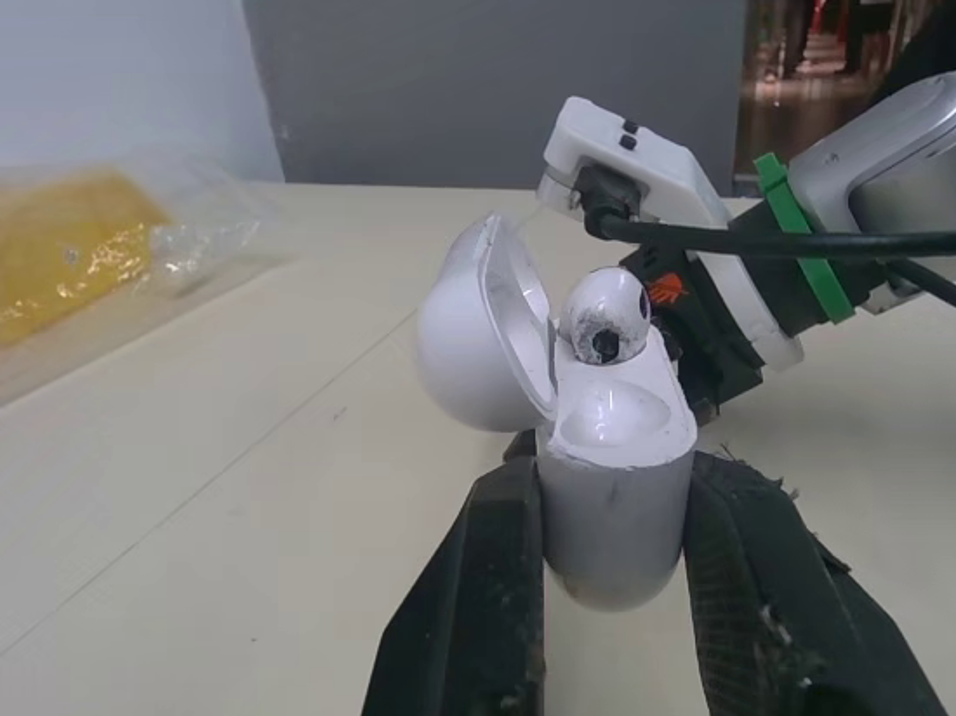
What's the distance to the earbud seen at column 604, row 320 from the camera position, in m? Round it. Just the number.

0.10

So how far away from us is the lid seen at column 484, row 329 in this picture, in m? Round it. Just the number.

0.09

